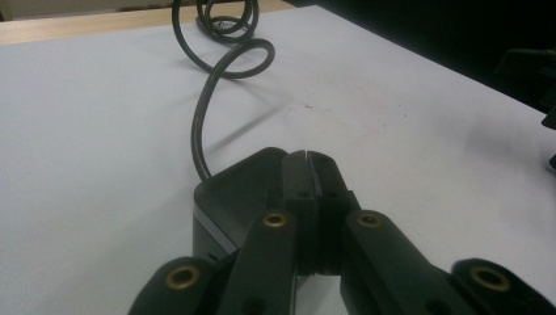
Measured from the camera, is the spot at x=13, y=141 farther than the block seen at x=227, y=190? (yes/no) Yes.
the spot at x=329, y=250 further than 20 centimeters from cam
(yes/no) No.
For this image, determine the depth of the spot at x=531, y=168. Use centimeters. It's about 32.2 centimeters away.
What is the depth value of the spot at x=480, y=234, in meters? I'd say 0.231 meters.
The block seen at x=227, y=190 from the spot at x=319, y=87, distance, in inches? I get 9.7 inches.
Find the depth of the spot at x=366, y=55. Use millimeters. Somewhere near 450 millimeters.
